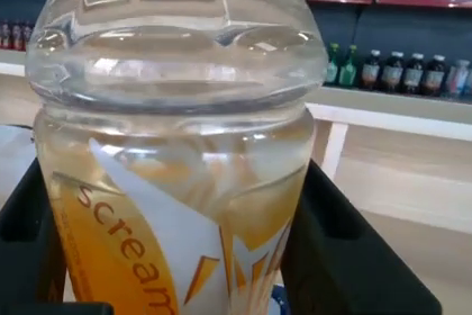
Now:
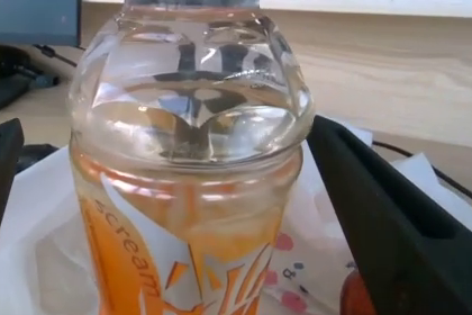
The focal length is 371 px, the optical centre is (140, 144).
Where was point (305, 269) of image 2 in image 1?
out of view
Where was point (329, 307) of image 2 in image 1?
out of view
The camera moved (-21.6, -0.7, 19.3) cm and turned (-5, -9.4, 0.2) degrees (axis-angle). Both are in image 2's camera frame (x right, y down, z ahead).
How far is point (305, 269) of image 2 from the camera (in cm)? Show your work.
Same point in image 1: out of view, so can't triangulate
Estimated depth ≈ 26.5 cm
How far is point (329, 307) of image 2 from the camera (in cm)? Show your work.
Same point in image 1: out of view, so can't triangulate
Estimated depth ≈ 24.2 cm
